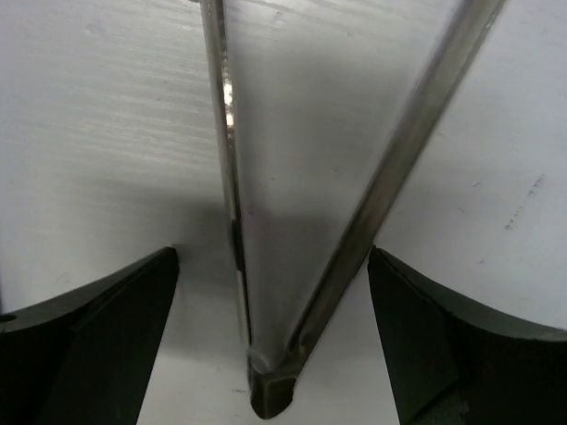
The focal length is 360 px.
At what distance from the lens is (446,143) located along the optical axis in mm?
136

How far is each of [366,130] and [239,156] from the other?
0.048 m

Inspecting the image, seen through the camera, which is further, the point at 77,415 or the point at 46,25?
the point at 46,25

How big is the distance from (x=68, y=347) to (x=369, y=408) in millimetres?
176

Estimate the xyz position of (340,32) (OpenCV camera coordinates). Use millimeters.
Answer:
(19, -60, 120)

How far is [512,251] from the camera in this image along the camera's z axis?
0.158 meters

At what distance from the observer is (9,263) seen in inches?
5.99

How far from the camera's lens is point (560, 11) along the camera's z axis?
118 mm

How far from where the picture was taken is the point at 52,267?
153 millimetres

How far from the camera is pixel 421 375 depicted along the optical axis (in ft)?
0.299

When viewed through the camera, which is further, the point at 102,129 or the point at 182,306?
the point at 182,306

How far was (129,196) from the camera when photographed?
0.141 metres

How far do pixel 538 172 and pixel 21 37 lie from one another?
0.192 m

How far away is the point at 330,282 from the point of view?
159mm

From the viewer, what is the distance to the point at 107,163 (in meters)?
0.135

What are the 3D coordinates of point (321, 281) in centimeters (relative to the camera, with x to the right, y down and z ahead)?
(1.7, 3.1, 15.9)

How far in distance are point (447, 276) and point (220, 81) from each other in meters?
0.127

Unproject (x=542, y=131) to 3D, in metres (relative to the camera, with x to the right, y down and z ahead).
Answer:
(0.098, -0.031, 0.135)

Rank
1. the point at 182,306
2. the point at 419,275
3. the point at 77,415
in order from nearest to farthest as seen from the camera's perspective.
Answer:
1. the point at 77,415
2. the point at 419,275
3. the point at 182,306

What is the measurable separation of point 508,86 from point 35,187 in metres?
0.179

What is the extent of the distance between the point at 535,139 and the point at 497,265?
0.058 meters

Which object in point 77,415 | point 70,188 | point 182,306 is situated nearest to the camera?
point 77,415

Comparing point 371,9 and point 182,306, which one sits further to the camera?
point 182,306
